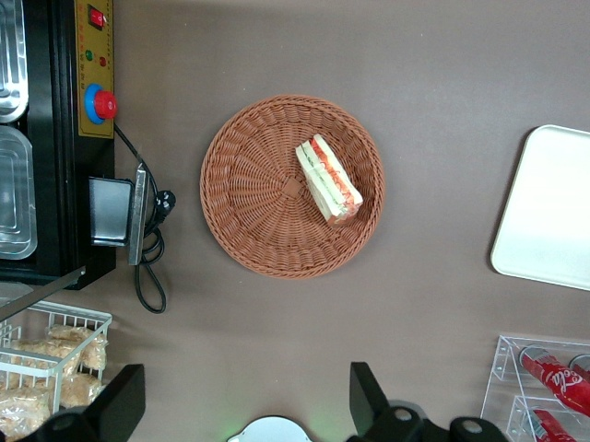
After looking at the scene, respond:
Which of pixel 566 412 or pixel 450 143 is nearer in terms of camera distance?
pixel 450 143

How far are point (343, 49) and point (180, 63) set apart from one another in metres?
0.267

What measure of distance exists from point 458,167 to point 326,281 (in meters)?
0.302

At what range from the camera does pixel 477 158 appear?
23.85 inches

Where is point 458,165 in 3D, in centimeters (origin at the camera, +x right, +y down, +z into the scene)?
(27.5, -10.3, 60.8)

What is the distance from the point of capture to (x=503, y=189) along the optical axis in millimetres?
615

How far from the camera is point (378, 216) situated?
0.569m

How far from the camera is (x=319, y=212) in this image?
0.606 meters

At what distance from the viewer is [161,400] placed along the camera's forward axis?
698 millimetres

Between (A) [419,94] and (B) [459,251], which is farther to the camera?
(B) [459,251]

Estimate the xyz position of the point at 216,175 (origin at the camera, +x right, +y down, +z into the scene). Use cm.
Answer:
(-13.1, -8.1, 57.7)

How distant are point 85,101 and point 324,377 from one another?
61.2 cm

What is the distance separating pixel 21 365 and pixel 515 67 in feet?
2.934

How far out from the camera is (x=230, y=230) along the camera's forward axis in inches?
23.40

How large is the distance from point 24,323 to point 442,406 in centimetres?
81.6

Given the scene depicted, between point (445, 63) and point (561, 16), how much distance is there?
0.188 metres

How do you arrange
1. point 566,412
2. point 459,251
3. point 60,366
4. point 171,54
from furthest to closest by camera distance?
point 566,412 > point 459,251 > point 171,54 > point 60,366

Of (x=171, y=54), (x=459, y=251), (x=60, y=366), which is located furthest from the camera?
(x=459, y=251)

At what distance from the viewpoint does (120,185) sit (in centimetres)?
55.7

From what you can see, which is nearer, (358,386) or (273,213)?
(358,386)

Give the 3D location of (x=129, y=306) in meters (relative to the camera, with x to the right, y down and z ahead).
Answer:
(-0.312, 0.150, 0.661)

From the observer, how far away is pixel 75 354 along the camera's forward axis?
22.40 inches

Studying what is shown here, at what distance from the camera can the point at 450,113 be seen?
1.943ft
